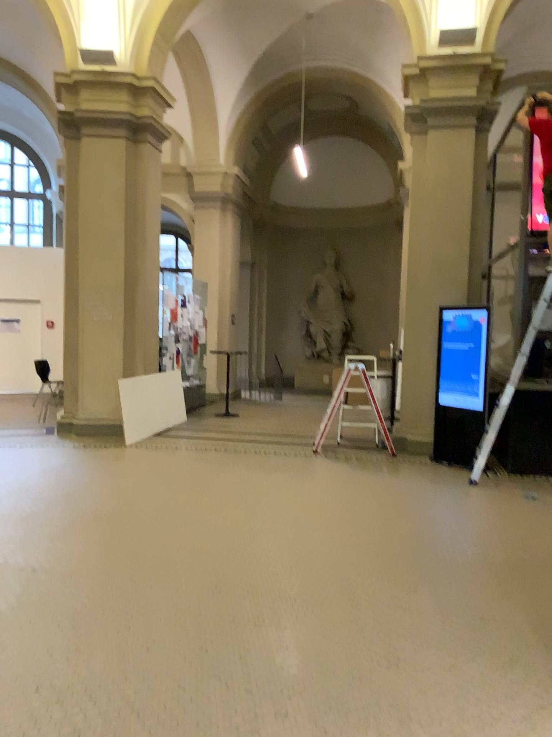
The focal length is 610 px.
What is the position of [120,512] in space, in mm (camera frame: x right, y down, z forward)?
(-1211, 1129, 4730)

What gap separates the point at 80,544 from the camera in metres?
4.07

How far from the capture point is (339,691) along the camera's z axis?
99.9 inches

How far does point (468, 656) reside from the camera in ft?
9.28

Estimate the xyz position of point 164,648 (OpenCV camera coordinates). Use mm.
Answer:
(-523, 1297, 2820)

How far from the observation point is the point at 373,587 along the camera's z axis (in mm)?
3557

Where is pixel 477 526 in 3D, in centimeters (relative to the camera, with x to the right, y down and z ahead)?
(154, 123, 469)

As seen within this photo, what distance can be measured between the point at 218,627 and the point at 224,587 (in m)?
0.47

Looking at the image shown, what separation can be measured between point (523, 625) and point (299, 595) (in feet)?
3.86

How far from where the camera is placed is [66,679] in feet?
8.38

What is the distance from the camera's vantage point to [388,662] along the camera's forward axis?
2.76 m

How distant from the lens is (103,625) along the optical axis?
9.90 feet

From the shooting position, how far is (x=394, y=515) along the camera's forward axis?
16.2 ft

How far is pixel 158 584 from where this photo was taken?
3.50 m
